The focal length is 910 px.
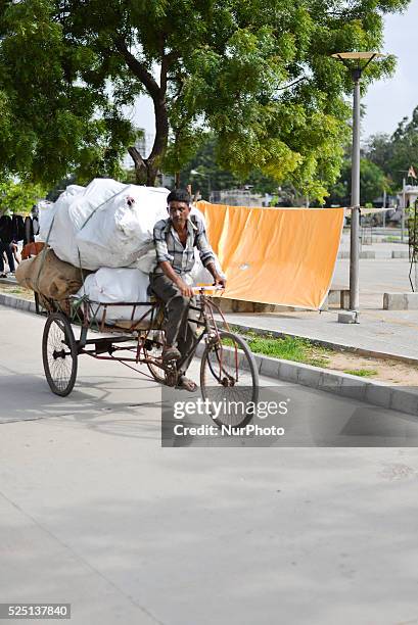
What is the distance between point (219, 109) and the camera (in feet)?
55.9

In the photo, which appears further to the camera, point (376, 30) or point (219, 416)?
point (376, 30)

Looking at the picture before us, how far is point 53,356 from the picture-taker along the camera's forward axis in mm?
7875

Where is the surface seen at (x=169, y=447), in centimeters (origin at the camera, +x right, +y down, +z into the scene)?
(-27, 91, 611)

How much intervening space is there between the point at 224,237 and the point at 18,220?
9272 millimetres

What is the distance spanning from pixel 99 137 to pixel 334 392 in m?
12.2

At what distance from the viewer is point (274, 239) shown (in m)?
13.7

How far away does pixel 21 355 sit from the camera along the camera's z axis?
32.9 ft

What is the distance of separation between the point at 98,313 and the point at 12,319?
6.95 metres

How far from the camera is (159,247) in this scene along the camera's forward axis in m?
6.81

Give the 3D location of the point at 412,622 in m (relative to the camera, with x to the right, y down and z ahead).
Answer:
(0.78, 1.19, 3.50)

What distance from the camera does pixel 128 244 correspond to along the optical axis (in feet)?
23.5

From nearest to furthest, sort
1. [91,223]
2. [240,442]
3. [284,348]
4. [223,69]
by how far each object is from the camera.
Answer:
[240,442]
[91,223]
[284,348]
[223,69]

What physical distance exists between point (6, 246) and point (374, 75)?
29.4ft

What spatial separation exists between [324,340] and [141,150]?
1503 cm

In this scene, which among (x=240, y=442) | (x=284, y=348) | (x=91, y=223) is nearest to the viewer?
(x=240, y=442)

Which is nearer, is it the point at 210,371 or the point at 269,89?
the point at 210,371

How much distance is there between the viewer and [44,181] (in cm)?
1925

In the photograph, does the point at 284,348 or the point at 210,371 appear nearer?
the point at 210,371

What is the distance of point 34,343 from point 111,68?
955 cm

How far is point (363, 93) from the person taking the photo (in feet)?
64.7

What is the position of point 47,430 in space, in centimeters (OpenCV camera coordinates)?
(-116, 85, 657)

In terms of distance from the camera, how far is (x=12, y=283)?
19.4 meters
